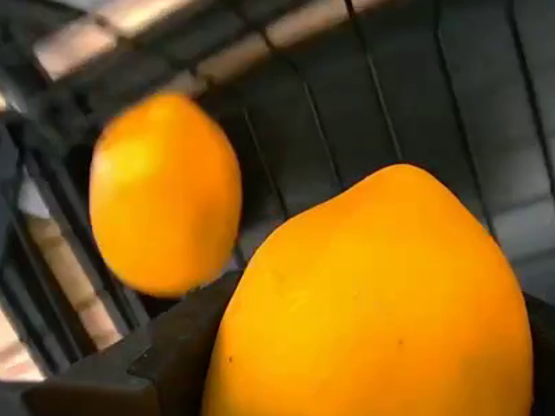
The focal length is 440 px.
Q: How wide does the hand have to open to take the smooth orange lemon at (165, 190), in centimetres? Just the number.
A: 5.6
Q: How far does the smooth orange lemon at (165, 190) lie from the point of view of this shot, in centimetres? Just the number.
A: 15.7
